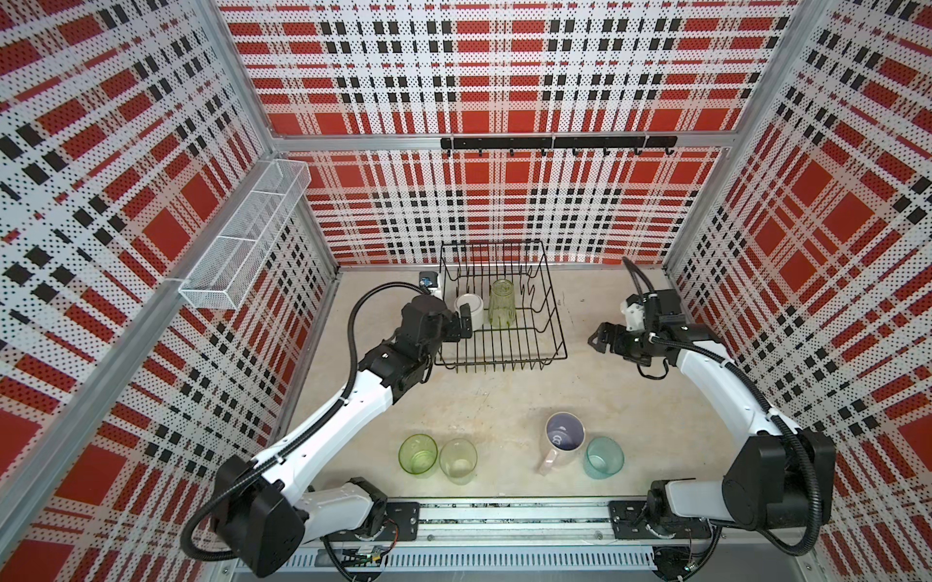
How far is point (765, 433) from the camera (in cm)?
43.2
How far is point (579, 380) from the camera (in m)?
0.97
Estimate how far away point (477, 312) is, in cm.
97.5
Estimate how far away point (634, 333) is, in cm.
74.4
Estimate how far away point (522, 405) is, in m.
0.92
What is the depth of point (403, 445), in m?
0.77
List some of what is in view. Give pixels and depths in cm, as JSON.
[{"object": "pale green glass cup", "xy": [458, 452], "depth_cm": 73.9}, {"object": "green glass cup", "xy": [418, 454], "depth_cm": 83.1}]
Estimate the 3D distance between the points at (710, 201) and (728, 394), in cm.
74.5
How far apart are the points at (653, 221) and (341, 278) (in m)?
1.05
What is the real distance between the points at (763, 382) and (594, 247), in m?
0.62
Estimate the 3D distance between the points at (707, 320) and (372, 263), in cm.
112.2
